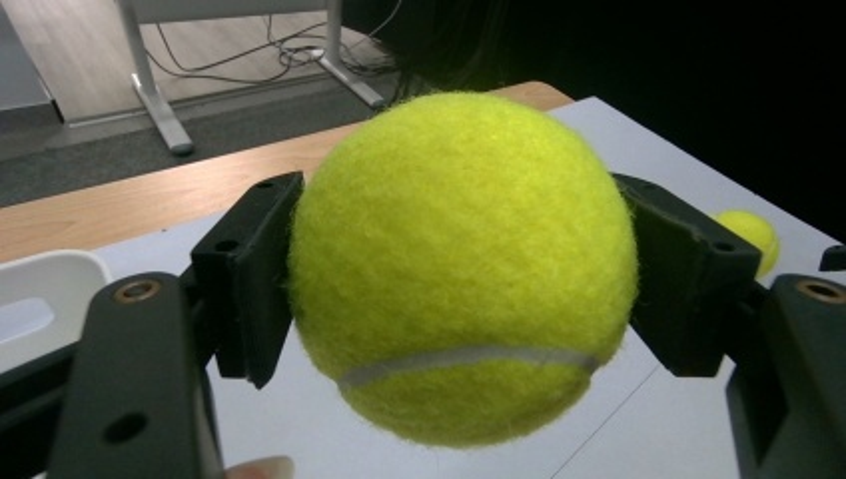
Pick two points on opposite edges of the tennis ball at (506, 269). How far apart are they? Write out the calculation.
True size: about 5.3 cm
Edge pixels: (290, 269), (635, 269)
Size in the image = 635 - 290 = 345 px
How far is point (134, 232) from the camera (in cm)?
35.3
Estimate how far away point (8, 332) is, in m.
0.259
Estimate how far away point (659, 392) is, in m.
0.309
